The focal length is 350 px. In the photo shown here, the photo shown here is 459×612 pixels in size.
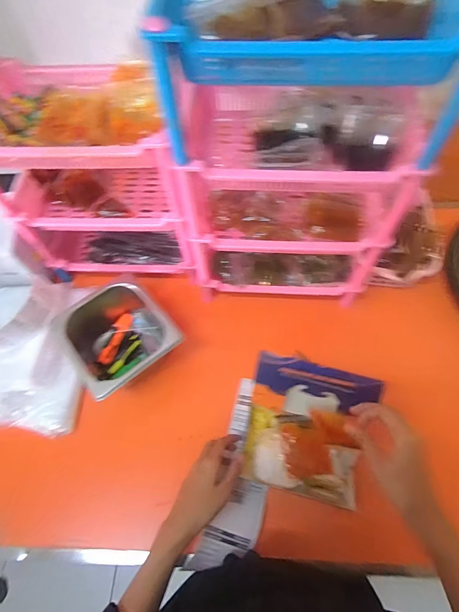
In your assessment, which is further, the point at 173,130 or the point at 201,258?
the point at 201,258

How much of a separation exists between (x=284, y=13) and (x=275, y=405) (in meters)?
0.50

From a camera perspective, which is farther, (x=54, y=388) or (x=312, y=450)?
(x=54, y=388)

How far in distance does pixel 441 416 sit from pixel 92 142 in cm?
78.3

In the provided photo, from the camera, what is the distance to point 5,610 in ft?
3.74

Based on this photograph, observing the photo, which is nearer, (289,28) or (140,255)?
(289,28)

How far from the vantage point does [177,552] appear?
42.7 cm

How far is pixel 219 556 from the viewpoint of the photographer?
488mm

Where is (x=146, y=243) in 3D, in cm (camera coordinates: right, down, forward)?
(-18.1, -13.6, 76.3)

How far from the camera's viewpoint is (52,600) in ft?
3.98

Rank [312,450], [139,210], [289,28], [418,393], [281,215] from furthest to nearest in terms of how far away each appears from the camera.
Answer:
1. [418,393]
2. [139,210]
3. [281,215]
4. [312,450]
5. [289,28]

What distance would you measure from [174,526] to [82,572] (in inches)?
47.61

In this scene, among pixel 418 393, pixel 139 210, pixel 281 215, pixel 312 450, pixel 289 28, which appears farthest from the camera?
pixel 418 393

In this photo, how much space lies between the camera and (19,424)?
1.870 feet

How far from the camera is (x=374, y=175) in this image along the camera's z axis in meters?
0.41

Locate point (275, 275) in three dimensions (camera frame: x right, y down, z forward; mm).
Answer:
(91, -61, 695)

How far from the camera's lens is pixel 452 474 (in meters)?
0.65

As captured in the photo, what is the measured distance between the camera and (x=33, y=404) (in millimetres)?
589

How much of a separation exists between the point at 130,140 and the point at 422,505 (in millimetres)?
580

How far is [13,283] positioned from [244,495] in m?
0.59

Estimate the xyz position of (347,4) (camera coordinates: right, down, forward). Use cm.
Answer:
(12.2, -31.1, 36.2)

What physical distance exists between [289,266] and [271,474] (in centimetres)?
37.7

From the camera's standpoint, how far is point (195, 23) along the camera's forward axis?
14.16 inches
